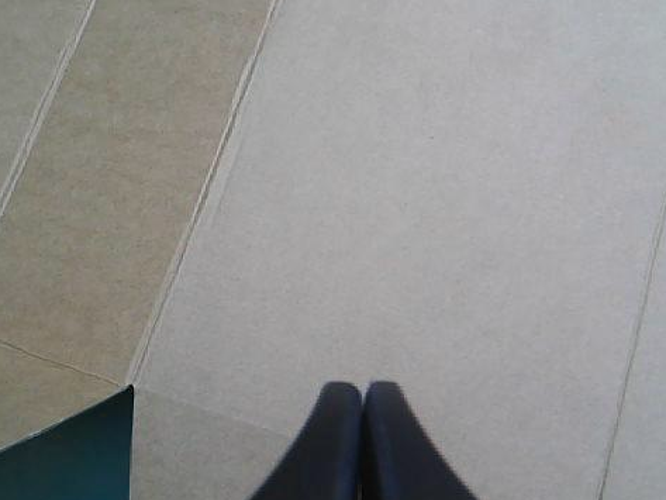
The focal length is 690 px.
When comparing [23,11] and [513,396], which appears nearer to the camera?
[513,396]

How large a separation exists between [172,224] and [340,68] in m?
0.103

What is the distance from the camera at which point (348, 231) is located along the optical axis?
298 mm

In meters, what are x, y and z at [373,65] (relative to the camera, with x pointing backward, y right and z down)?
(-0.315, 0.019, -0.084)

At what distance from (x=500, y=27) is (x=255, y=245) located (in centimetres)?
14.6

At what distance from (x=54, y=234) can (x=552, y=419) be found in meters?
0.227

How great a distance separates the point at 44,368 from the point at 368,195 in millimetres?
157

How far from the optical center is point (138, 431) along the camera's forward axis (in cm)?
29.0

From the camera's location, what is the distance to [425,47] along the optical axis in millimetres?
313

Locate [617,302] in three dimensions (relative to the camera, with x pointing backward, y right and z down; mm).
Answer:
(-274, 113, 21)

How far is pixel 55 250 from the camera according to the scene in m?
0.315

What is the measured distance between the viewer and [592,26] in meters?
0.303

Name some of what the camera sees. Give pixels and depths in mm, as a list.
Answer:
- lid (468, 183): 295 mm

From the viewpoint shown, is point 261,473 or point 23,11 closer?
point 261,473

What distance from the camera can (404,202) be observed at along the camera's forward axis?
29.7 cm

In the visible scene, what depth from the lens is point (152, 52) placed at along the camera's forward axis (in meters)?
0.330

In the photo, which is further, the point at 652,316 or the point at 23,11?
the point at 23,11

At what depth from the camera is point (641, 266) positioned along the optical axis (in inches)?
10.87
